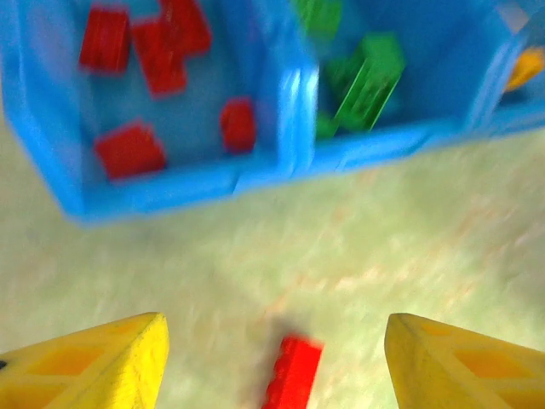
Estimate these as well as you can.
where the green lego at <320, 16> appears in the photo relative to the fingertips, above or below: Above.
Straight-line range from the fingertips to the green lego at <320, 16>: 32cm.
